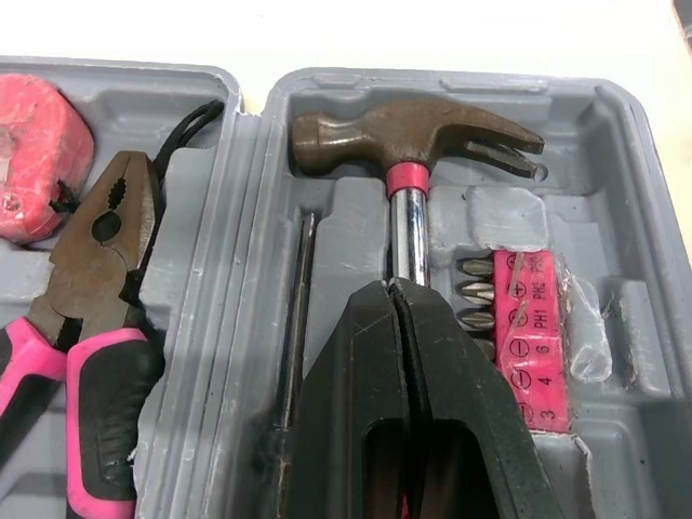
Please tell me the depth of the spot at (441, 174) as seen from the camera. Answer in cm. 13.7 cm, roughly.
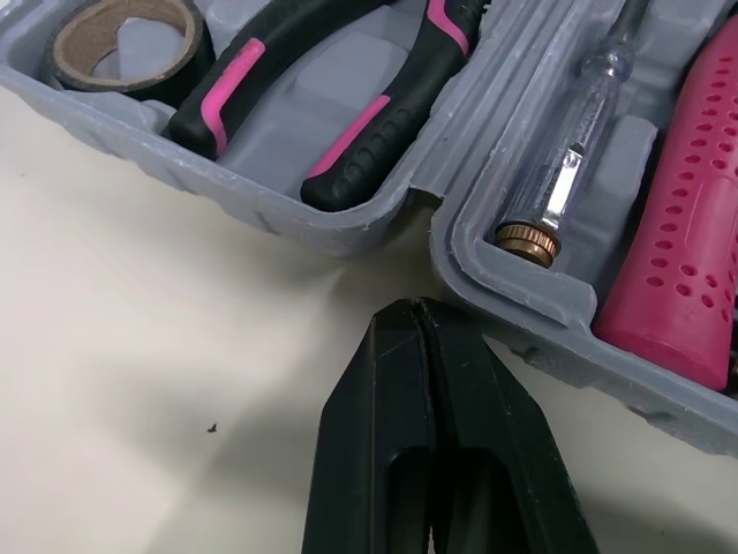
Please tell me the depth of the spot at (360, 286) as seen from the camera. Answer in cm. 10.1 cm, roughly.
